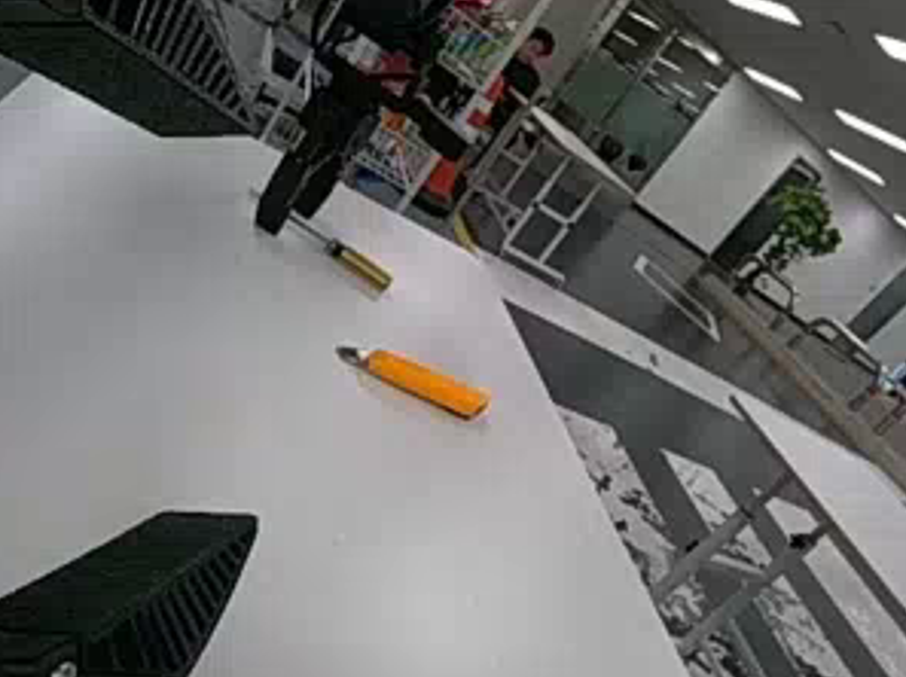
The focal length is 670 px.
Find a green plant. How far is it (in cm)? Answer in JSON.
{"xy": [806, 239], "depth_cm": 728.6}
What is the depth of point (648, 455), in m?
2.86
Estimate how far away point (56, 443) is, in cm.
34.7
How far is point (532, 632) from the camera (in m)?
0.46
